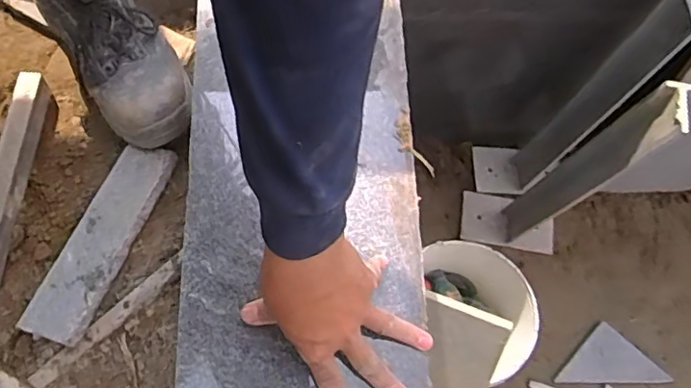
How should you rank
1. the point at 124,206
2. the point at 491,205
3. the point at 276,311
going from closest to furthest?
the point at 276,311
the point at 124,206
the point at 491,205

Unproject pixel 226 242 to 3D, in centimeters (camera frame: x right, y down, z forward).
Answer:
(-10.8, 4.3, 49.7)

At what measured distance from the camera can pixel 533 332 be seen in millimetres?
1272

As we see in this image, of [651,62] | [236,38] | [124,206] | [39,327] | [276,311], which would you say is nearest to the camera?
[236,38]

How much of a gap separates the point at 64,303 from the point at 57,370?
0.07 meters

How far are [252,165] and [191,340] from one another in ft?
0.74

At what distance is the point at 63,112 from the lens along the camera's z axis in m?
0.66

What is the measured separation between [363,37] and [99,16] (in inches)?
17.46

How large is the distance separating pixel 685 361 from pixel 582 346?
353 mm

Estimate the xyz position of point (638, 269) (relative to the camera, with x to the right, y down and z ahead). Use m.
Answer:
(0.864, 0.224, 1.797)

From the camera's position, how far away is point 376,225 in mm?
519

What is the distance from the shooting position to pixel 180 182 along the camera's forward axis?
624mm

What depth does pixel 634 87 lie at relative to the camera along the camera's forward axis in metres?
1.25

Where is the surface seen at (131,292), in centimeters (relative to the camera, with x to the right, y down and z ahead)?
(-22.2, 10.2, 55.9)

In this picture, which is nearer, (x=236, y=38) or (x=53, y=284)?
(x=236, y=38)

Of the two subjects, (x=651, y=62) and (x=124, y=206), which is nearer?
(x=124, y=206)

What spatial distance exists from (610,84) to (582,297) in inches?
25.98

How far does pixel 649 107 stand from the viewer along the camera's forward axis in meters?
1.08

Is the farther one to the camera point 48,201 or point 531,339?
point 531,339

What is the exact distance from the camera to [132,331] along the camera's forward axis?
54.9cm

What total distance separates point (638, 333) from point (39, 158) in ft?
5.67

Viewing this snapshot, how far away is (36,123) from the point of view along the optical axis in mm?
622

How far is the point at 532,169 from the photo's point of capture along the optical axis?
1.65 m
